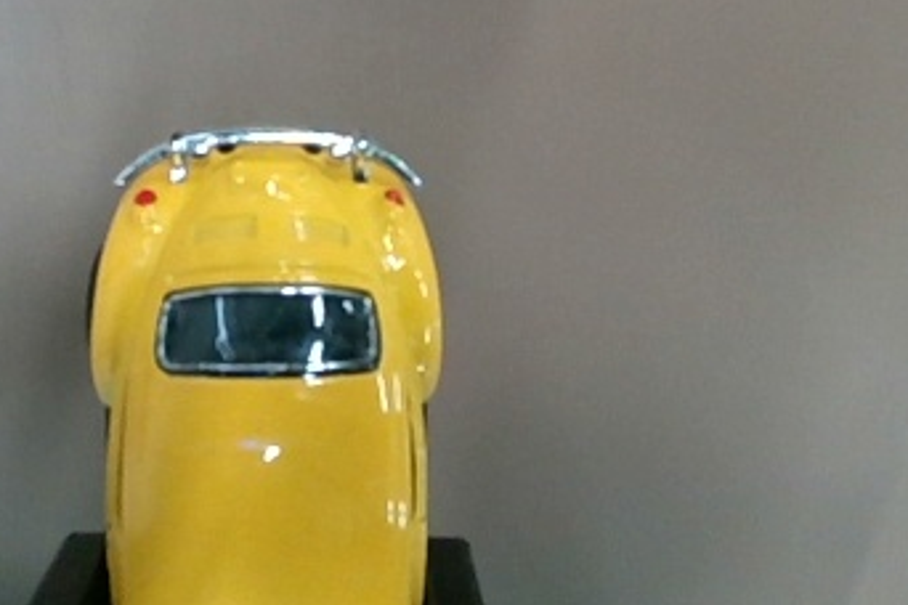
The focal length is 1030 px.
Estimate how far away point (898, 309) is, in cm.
33.2
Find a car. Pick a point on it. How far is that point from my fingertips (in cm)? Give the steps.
Where the fingertips would meet: pixel (264, 591), depth ≈ 16.4 cm
Car: pixel (264, 285), depth ≈ 12.7 cm
Forward = object depth − fingertip depth = 12.7 − 16.4 = -3.7 cm
Right of the fingertips ≈ 0.2 cm
Down from the fingertips ≈ -5.2 cm
Straight-line distance = √(forward² + right² + down²) = √((-3.7)² + 0.2² + (-5.2)²) = 6.4 cm
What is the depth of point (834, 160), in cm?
31.7
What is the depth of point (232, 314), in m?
0.127
